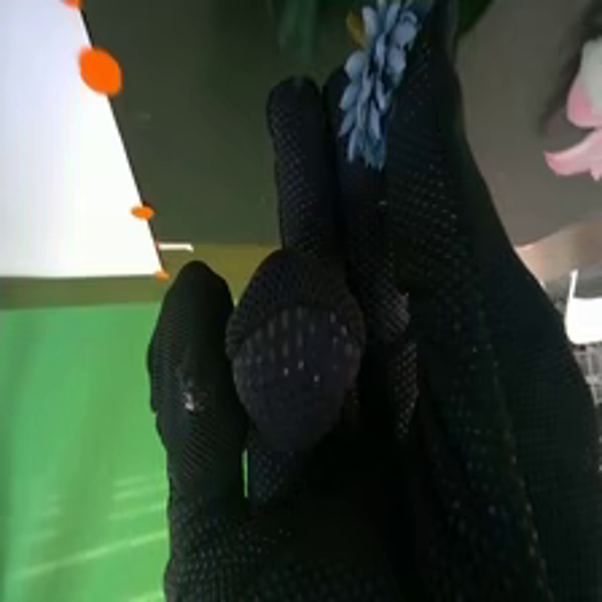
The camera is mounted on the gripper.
Question: Depth of the spot at pixel (95,52) from the viewer in m?
Answer: 0.110

Question: The spot at pixel (138,119) is less than 0.08 m from camera, true? Write 1 for yes and 0 for no.
Answer: 0

Question: How much distance separates the camera from the spot at pixel (291,55) in m?
Answer: 0.124

